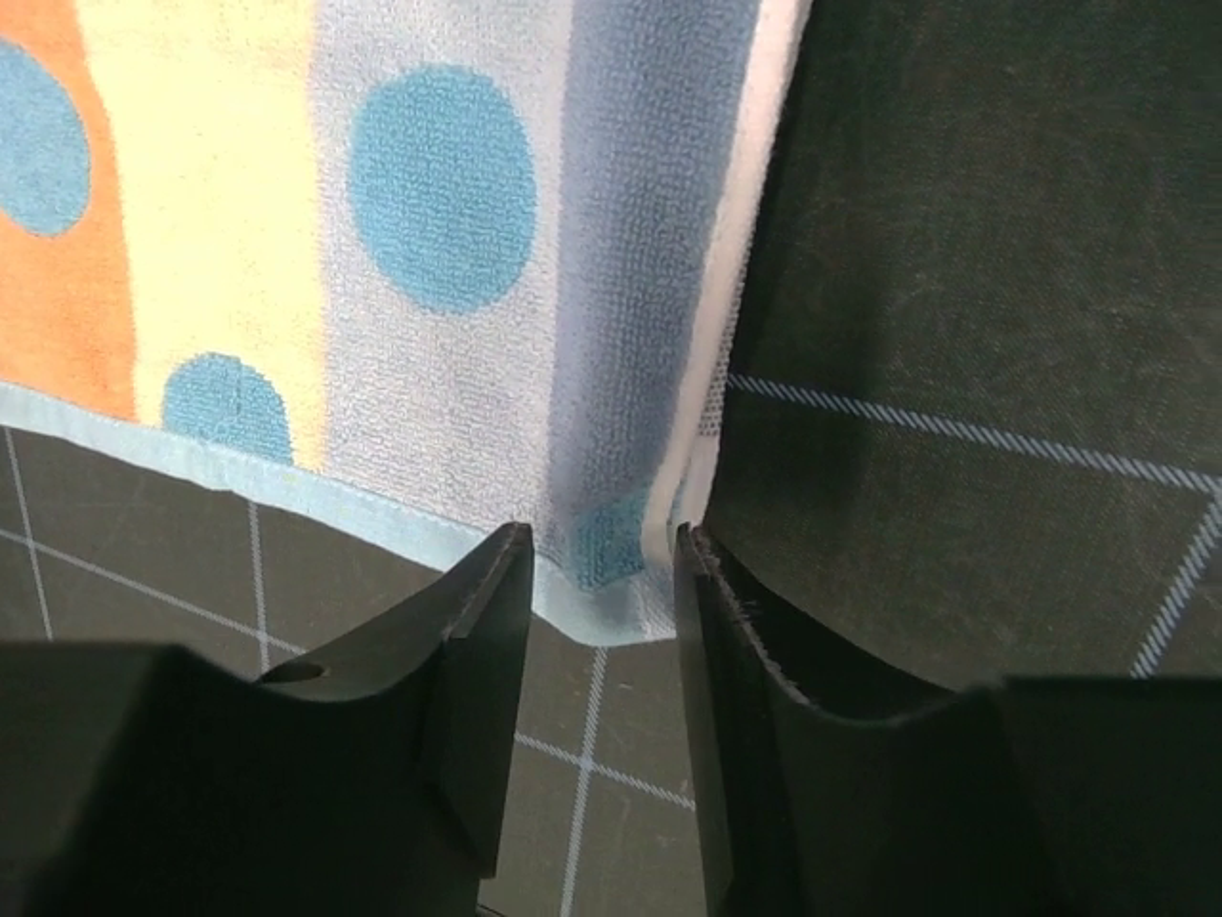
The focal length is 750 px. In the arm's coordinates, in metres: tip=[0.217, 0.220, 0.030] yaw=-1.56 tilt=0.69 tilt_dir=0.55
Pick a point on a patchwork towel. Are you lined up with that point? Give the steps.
Patchwork towel: pixel (384, 268)
Spot straight below the gripper: (603, 544)
Error right in the image ≈ -0.052 m
Error up in the image ≈ 0.053 m
Image right, in the arm's axes = (cos(yaw), sin(yaw)) = (cos(-1.56), sin(-1.56)) = (0.011, -1.000)
Image up, in the arm's axes = (-sin(yaw), cos(yaw)) = (1.000, 0.011)
Move = error right × image right + error up × image up = -0.052 × (0.011, -1.000) + 0.053 × (1.000, 0.011) = (0.052, 0.053) m
Goal = tip + move = (0.217, 0.220) + (0.052, 0.053) = (0.269, 0.273) m
Length of the move = √(0.052² + 0.053²) = 0.074 m
Lined up (within 0.02 m)? 0.074 ≥ 0.02, so no
